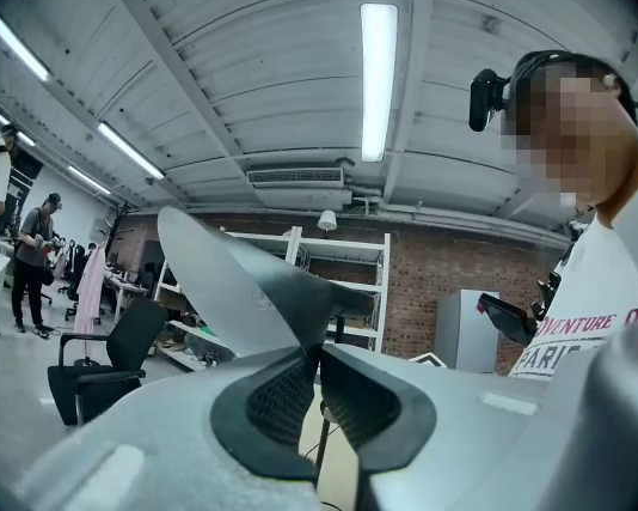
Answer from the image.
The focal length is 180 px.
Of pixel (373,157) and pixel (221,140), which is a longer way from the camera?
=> pixel (221,140)
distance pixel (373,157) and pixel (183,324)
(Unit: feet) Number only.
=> 8.7
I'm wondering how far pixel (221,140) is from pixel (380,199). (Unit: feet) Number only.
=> 6.5
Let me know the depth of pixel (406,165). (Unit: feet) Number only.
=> 6.0
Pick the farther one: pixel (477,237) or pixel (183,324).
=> pixel (477,237)
